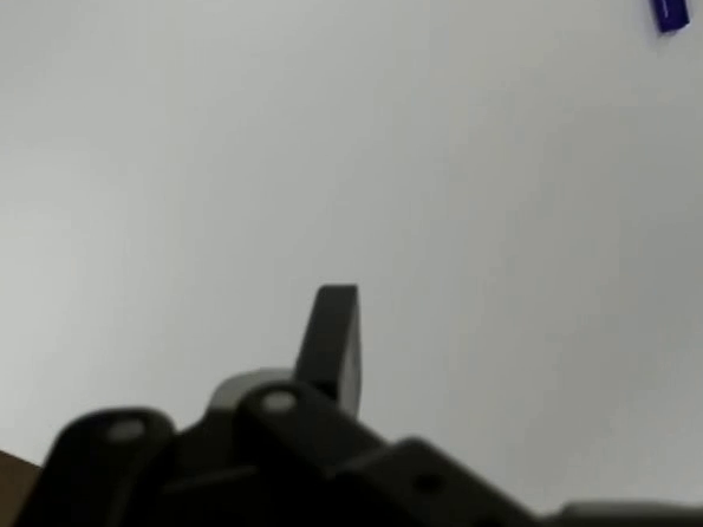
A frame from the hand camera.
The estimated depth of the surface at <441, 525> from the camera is 86 millimetres.
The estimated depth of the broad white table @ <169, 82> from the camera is 515 millimetres.
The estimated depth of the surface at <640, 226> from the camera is 529 millimetres.
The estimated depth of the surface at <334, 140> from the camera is 521 millimetres.
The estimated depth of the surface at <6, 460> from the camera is 1520 millimetres.
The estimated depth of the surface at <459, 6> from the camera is 492 millimetres.
